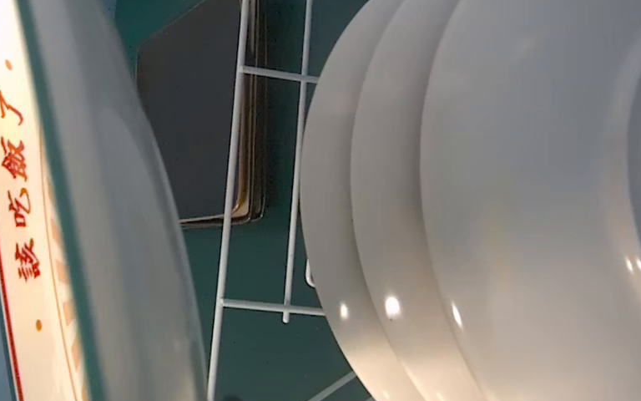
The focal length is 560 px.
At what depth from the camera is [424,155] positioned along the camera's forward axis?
180mm

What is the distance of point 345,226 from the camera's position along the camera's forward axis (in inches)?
7.92

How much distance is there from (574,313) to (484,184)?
0.039 meters

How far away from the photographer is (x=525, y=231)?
17.6 cm

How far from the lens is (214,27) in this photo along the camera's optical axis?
1.676ft

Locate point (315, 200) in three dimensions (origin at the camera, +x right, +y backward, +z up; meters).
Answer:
(-0.003, -0.209, 0.001)

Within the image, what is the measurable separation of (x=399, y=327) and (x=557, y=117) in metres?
0.075

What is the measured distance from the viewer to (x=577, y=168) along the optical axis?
0.578ft

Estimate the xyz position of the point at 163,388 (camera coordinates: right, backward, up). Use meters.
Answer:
(-0.019, -0.069, -0.021)

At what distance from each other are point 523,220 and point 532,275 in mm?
14

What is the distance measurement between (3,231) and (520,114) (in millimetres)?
150

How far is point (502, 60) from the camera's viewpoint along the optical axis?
0.588 feet

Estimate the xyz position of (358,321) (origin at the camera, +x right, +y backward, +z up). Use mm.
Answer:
(10, -206, -37)

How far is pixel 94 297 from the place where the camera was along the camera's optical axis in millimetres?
64

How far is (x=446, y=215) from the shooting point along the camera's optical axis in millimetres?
178

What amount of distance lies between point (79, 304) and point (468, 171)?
0.134 meters

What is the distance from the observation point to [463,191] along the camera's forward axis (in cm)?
17.7
